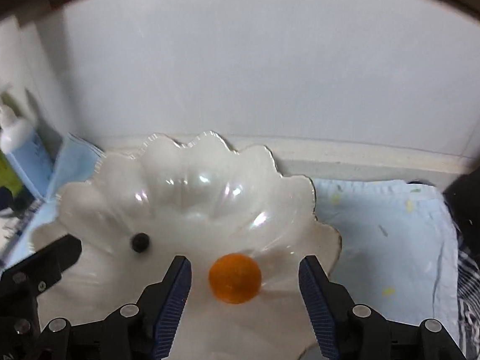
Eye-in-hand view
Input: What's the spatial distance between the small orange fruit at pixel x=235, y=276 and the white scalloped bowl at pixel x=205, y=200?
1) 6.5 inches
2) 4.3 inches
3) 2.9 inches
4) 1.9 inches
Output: 2
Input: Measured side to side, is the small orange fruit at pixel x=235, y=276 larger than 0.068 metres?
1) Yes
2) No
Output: 2
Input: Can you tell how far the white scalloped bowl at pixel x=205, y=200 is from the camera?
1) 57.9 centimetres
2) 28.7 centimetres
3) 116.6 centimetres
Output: 2
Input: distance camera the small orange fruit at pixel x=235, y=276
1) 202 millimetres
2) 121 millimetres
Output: 1
